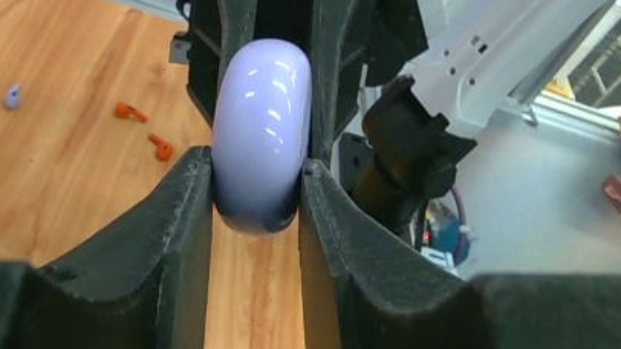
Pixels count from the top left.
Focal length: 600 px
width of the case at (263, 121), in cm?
2.2

